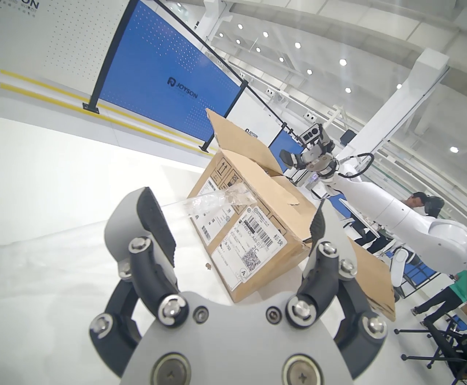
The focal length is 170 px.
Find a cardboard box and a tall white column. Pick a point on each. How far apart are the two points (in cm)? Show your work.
Cardboard box: pixel (253, 245), depth ~ 28.2 cm
Tall white column: pixel (417, 80), depth ~ 329.1 cm
Gap across the image ~ 453.5 cm
Depth gap = 329.1 - 28.2 = 300.9 cm
Distance = sqrt(gap across the image**2 + depth gap**2) = sqrt(453.5**2 + 300.9**2) = 544.2 cm
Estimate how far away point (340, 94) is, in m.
5.892
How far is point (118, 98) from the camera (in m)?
1.714
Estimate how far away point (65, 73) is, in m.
1.366
